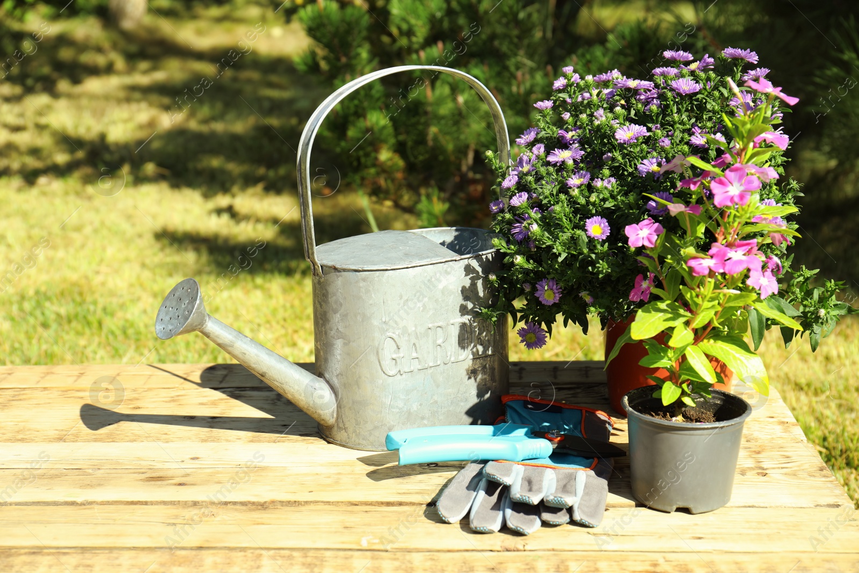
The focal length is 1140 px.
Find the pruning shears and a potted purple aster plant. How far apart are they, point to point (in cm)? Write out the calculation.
Pruning shears: pixel (492, 444), depth ≈ 107.4 cm
Potted purple aster plant: pixel (635, 193), depth ≈ 107.0 cm
Offset in the image plane ≈ 27.4 cm
Depth offset = 107.4 − 107.0 = 0.4 cm
Total distance = √(offset in the image plane² + depth offset²) = √(27.4² + 0.4²) = 27.4 cm
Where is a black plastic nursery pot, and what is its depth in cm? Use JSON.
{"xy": [685, 452], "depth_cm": 100.7}
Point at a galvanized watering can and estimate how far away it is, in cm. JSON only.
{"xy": [380, 318], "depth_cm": 111.1}
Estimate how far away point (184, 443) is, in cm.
118.2
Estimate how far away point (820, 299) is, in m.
1.10
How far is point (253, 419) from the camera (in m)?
1.24
